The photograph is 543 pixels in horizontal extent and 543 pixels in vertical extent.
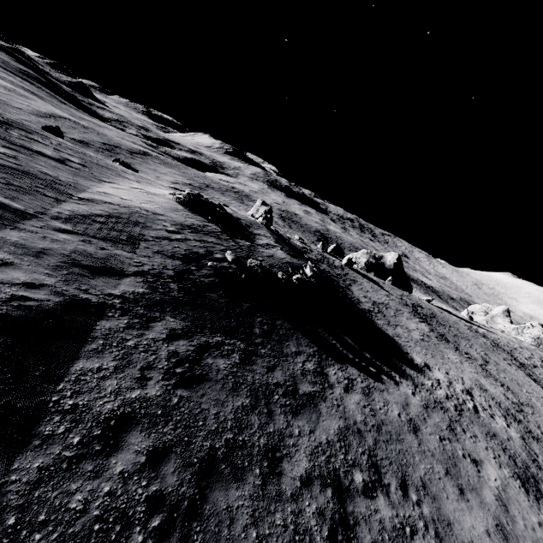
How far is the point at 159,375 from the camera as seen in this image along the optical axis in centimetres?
761

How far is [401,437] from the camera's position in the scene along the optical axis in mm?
11542

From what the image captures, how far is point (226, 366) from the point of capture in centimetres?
964

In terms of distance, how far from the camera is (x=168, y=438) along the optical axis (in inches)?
244

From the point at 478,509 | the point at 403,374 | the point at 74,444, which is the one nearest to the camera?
the point at 74,444

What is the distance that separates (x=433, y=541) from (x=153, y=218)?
18360mm

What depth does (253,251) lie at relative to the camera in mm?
20022

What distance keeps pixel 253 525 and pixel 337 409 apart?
617cm

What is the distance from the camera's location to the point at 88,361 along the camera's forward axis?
6767 mm

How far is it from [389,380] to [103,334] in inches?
576

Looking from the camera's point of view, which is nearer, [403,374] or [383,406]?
[383,406]

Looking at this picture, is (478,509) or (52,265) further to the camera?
(478,509)

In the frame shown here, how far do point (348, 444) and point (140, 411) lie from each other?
719cm

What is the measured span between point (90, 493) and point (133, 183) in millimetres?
21532

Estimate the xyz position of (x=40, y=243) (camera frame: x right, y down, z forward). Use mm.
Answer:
(-8066, -971, 9537)

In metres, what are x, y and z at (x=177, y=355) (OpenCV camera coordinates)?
(-2.99, 2.69, 8.72)

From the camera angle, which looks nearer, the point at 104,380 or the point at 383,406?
the point at 104,380

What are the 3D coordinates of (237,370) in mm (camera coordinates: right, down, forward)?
(-1215, 3537, 9803)

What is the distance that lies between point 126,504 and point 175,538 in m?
1.04

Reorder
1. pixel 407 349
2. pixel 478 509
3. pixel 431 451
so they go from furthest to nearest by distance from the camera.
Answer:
pixel 407 349
pixel 431 451
pixel 478 509

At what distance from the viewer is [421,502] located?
29.5 feet

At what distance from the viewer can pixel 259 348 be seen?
12.1m

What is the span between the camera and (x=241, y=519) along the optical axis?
5701mm
